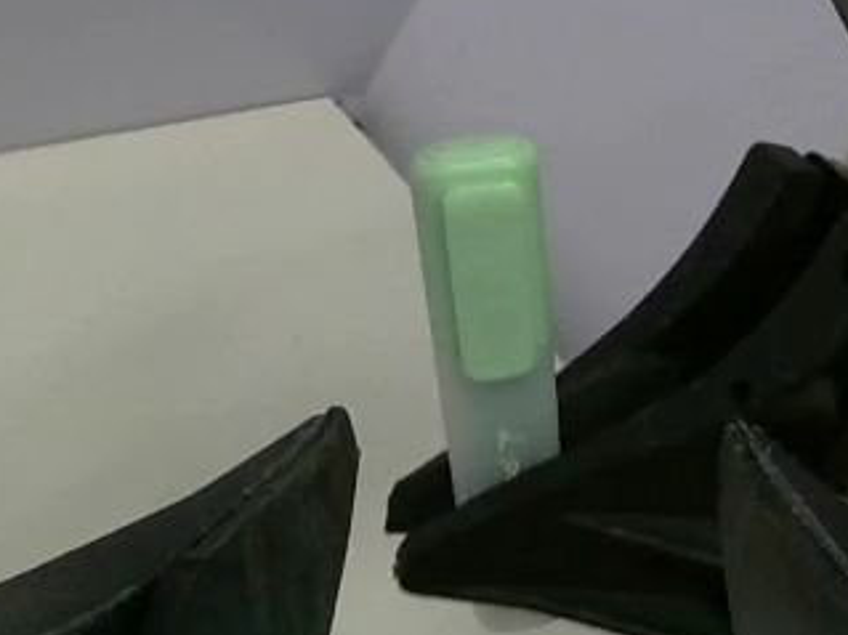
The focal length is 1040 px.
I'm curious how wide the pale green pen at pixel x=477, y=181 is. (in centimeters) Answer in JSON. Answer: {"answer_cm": 2.3}
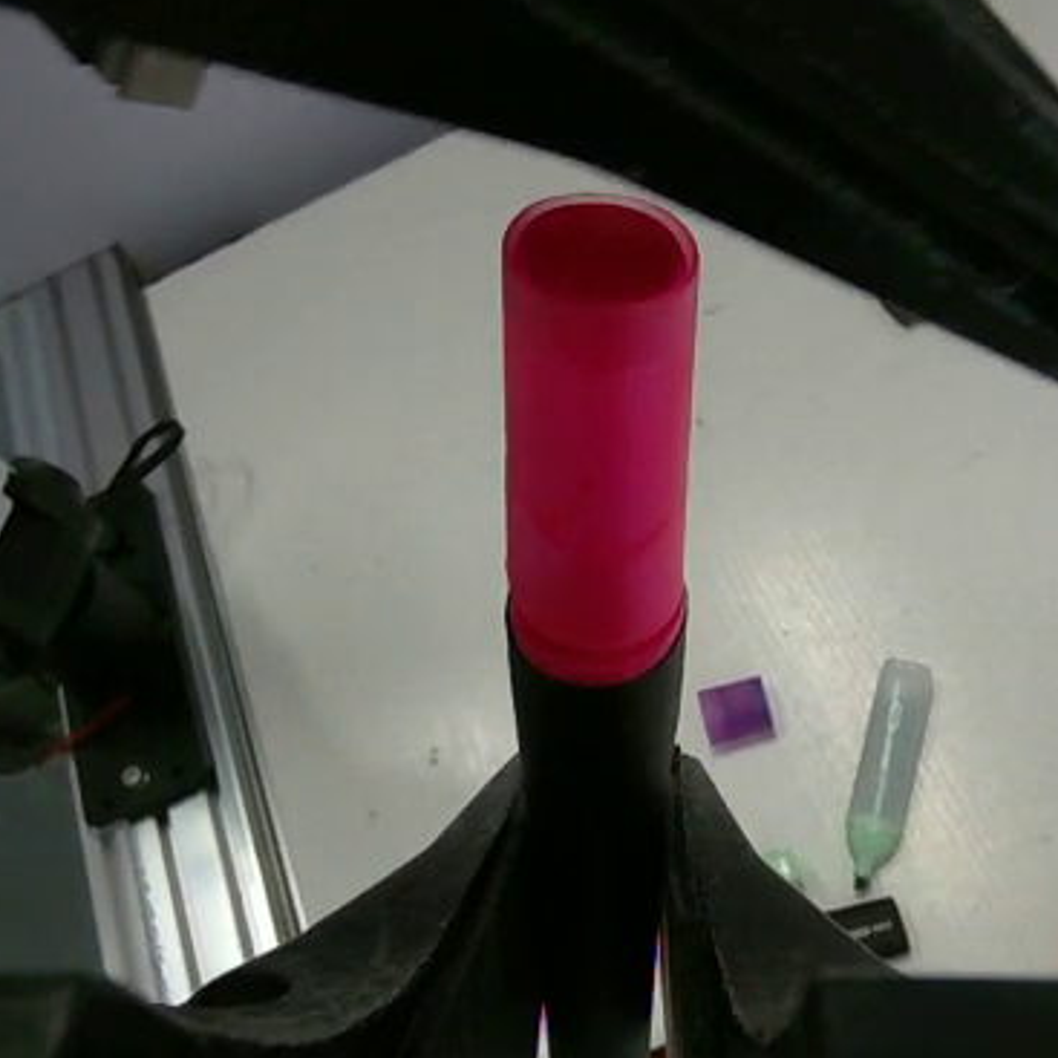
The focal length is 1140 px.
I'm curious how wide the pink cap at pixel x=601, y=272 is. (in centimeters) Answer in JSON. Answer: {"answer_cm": 1.4}
